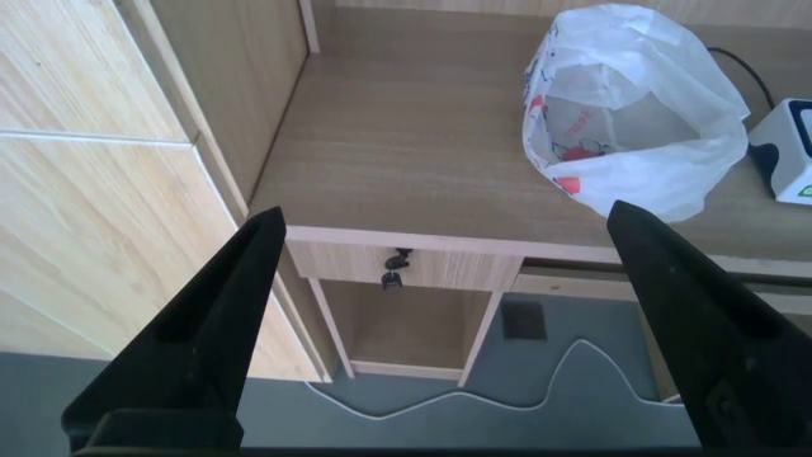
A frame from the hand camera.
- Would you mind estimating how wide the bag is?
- Probably around 244 millimetres.
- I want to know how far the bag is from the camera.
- About 541 millimetres.
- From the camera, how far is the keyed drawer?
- About 538 millimetres.
